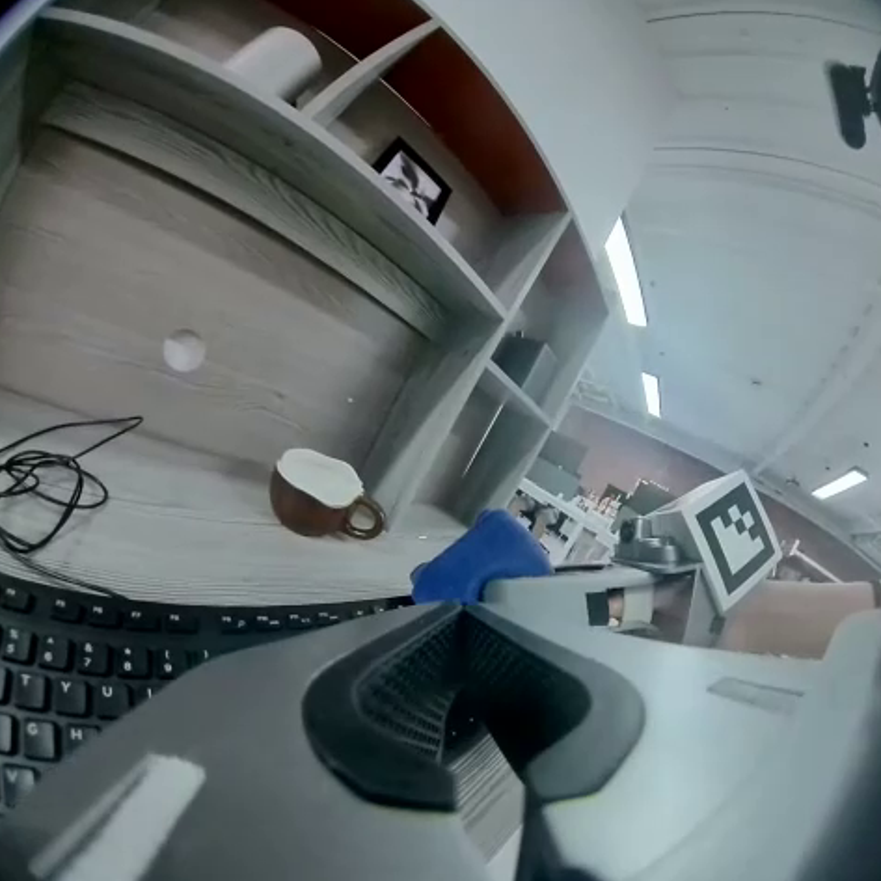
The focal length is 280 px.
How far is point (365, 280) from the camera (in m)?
0.317
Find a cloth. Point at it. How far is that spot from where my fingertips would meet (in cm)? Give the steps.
Where the fingertips would meet: at (478, 596), depth ~ 11.0 cm
Cloth: at (494, 548), depth ~ 19.1 cm
Ahead = object depth - fingertip depth = 19.1 - 11.0 = 8.1 cm
Right of the fingertips ~ 1.7 cm
Down from the fingertips ~ 0.3 cm
Distance = sqrt(ahead**2 + right**2 + down**2) = sqrt(8.1**2 + 1.7**2 + 0.3**2) = 8.3 cm
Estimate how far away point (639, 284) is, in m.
1.657
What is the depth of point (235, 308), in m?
0.250
